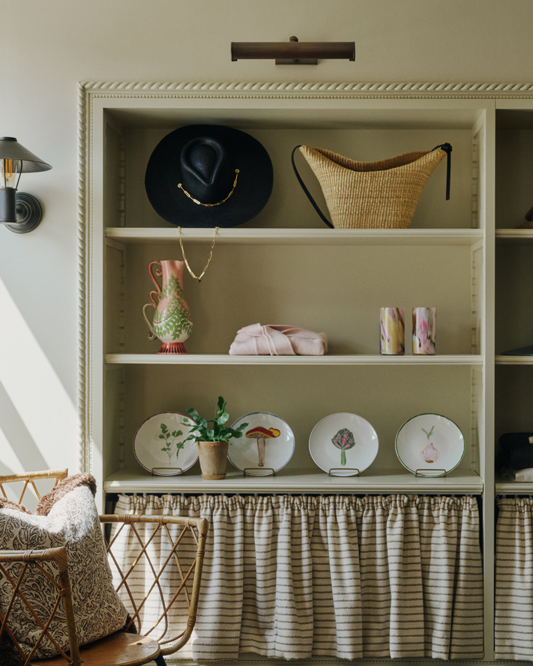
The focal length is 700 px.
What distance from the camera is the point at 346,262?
8.88 ft

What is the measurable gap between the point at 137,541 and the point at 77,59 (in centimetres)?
172

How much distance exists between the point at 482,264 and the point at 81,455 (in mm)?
1557

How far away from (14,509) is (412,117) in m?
1.87

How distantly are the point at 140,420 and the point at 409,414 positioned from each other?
1038 mm

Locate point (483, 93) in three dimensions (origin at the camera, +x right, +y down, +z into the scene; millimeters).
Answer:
(748, -828, 2457)

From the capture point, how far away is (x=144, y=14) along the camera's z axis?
2.48 meters

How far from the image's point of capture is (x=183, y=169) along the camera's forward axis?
2.49 meters

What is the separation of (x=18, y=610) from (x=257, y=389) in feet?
3.92

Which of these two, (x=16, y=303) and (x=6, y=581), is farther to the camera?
(x=16, y=303)

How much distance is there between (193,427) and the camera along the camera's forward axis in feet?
8.41

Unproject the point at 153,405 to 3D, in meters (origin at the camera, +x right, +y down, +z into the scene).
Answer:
(-0.44, 0.28, 2.69)

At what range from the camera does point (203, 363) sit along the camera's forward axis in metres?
2.51

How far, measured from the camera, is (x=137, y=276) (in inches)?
107

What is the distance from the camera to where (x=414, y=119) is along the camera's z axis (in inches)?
101

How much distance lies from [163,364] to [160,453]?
0.35m

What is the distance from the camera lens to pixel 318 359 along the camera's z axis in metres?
2.41

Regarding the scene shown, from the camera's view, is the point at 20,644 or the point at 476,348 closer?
the point at 20,644

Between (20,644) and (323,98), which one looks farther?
(323,98)

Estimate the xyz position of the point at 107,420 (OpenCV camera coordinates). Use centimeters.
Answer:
(-58, 32, 251)

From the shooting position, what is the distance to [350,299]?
2.71m
